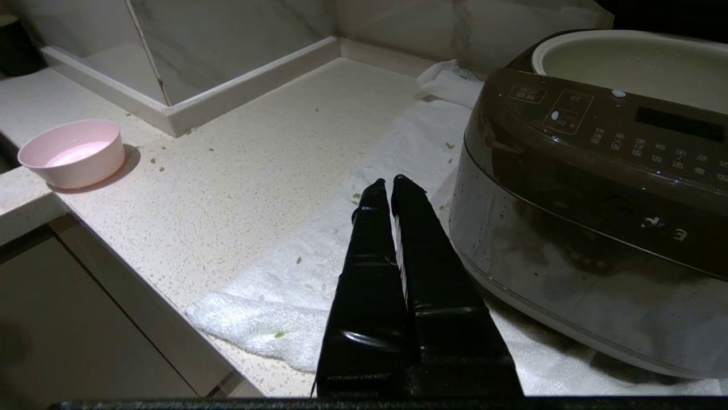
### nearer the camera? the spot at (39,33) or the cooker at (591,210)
The cooker at (591,210) is nearer the lens.

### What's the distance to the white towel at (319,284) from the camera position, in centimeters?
Depth: 36.7 cm.

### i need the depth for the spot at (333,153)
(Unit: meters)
The spot at (333,153) sits about 0.539 m away.

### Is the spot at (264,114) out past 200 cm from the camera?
no

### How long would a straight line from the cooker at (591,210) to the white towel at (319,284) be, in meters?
I get 0.250 m.

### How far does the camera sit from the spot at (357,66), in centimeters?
The camera is 76.6 cm from the spot at (357,66).

